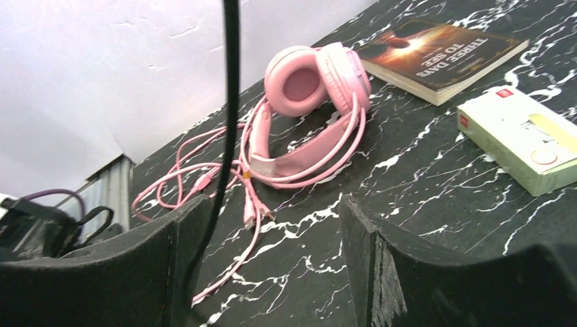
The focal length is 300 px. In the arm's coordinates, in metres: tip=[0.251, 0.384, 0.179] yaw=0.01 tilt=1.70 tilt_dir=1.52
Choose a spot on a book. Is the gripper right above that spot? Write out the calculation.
Book: pixel (429, 57)
Spot straight below the gripper: (356, 315)
Error right in the image ≈ 0.176 m
Error up in the image ≈ 0.320 m
Image right, in the arm's axes = (cos(yaw), sin(yaw)) = (cos(0.01), sin(0.01)) = (1.000, 0.010)
Image up, in the arm's axes = (-sin(yaw), cos(yaw)) = (-0.010, 1.000)
Move = error right * image right + error up * image up = 0.176 * (1.000, 0.010) + 0.320 * (-0.010, 1.000) = (0.173, 0.322) m
Target = tip + move = (0.251, 0.384) + (0.173, 0.322) = (0.424, 0.706) m
Length of the move = sqrt(0.173^2 + 0.322^2) = 0.366 m
Lined up (within 0.02 m)? 0.366 >= 0.02, so no
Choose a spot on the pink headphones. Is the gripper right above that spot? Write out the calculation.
Pink headphones: pixel (309, 73)
Spot straight below the gripper: (356, 315)
Error right in the image ≈ 0.007 m (measured parallel to the ground, though from here the point appears left of the landing spot)
Error up in the image ≈ 0.315 m
Image right, in the arm's axes = (cos(yaw), sin(yaw)) = (cos(0.01), sin(0.01)) = (1.000, 0.010)
Image up, in the arm's axes = (-sin(yaw), cos(yaw)) = (-0.010, 1.000)
Move = error right * image right + error up * image up = 0.007 * (1.000, 0.010) + 0.315 * (-0.010, 1.000) = (0.004, 0.315) m
Target = tip + move = (0.251, 0.384) + (0.004, 0.315) = (0.255, 0.699) m
Length of the move = sqrt(0.004^2 + 0.315^2) = 0.315 m
Lined up (within 0.02 m)? 0.315 >= 0.02, so no
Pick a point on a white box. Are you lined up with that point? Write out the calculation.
White box: pixel (520, 132)
Spot straight below the gripper: (356, 315)
Error right in the image ≈ 0.182 m
Error up in the image ≈ 0.113 m
Image right, in the arm's axes = (cos(yaw), sin(yaw)) = (cos(0.01), sin(0.01)) = (1.000, 0.010)
Image up, in the arm's axes = (-sin(yaw), cos(yaw)) = (-0.010, 1.000)
Move = error right * image right + error up * image up = 0.182 * (1.000, 0.010) + 0.113 * (-0.010, 1.000) = (0.181, 0.115) m
Target = tip + move = (0.251, 0.384) + (0.181, 0.115) = (0.432, 0.499) m
Length of the move = sqrt(0.181^2 + 0.115^2) = 0.214 m
Lined up (within 0.02 m)? 0.214 >= 0.02, so no
